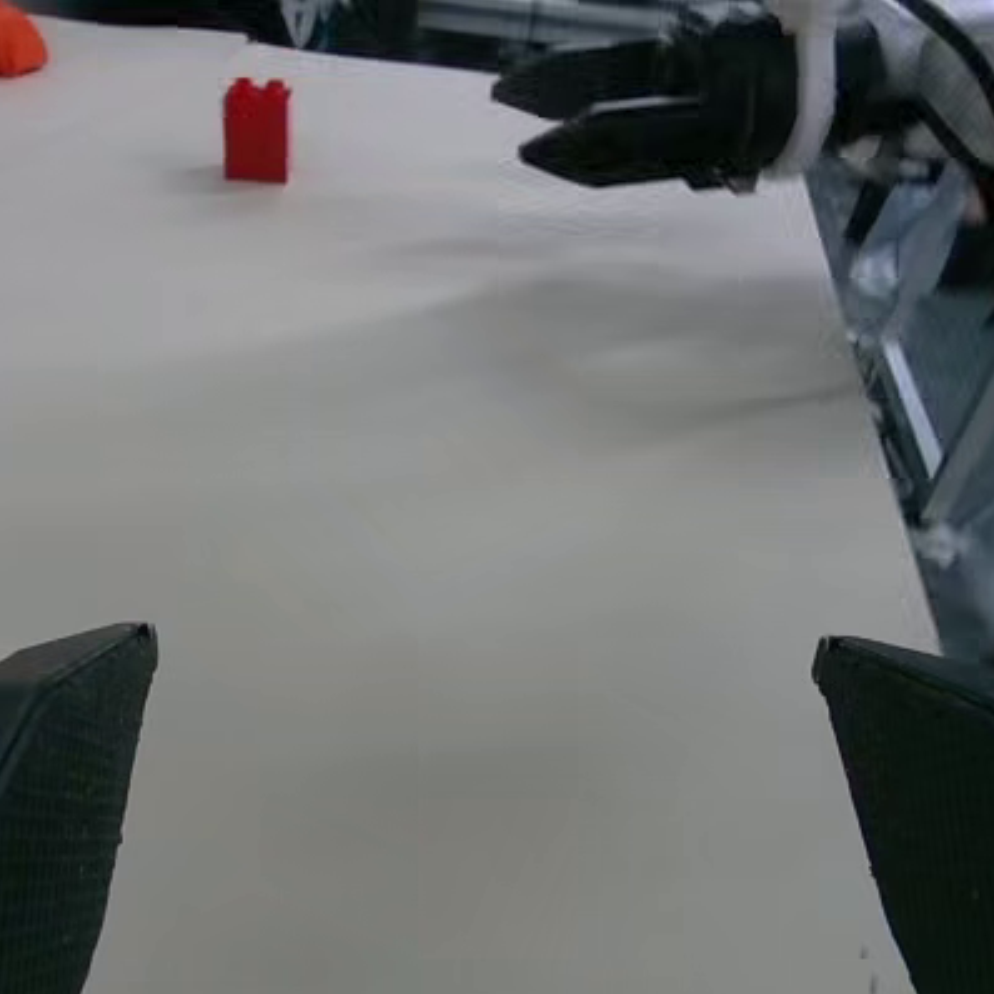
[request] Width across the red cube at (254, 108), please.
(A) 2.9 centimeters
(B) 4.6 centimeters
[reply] A
